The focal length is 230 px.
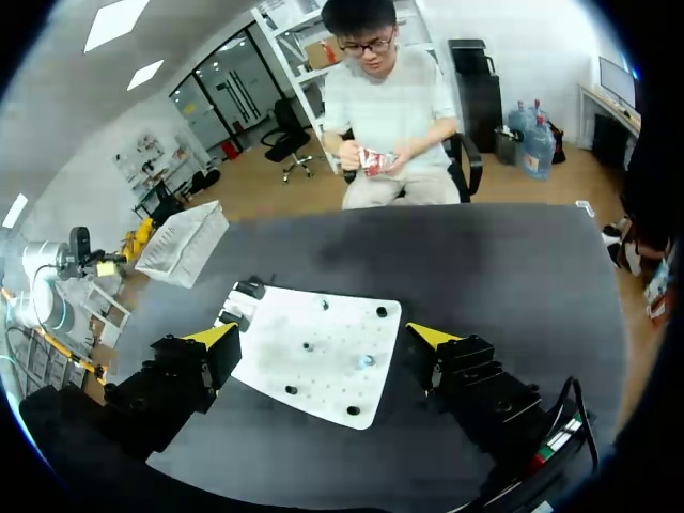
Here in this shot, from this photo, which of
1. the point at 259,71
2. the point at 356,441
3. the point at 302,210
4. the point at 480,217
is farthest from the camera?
the point at 259,71

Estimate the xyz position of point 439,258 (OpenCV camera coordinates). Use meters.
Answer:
(0.153, 0.012, 0.288)

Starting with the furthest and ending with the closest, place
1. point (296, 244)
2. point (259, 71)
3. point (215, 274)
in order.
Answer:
point (259, 71), point (215, 274), point (296, 244)

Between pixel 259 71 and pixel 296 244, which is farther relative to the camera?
pixel 259 71

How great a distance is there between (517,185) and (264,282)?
5.822 feet

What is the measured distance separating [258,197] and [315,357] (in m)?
2.445

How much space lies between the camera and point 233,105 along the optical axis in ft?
11.624

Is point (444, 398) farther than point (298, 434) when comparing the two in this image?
No

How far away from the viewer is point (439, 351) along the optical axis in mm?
73

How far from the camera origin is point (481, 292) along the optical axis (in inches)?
9.08

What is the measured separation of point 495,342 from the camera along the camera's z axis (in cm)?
18.5

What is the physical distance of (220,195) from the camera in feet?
10.073

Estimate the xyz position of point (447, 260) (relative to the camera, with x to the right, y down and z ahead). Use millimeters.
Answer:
(161, 15, 281)

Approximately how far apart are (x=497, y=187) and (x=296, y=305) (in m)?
1.652

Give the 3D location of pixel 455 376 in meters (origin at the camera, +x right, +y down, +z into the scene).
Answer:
(0.045, 0.045, 0.061)

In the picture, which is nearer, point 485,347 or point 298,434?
point 485,347

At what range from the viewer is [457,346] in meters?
0.074

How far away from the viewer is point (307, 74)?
136.4 cm

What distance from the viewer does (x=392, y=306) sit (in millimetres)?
265

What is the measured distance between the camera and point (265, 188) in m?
2.521

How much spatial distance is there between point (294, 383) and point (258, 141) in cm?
478.6

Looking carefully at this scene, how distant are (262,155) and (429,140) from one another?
11.530ft

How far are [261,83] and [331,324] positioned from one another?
4.326 meters
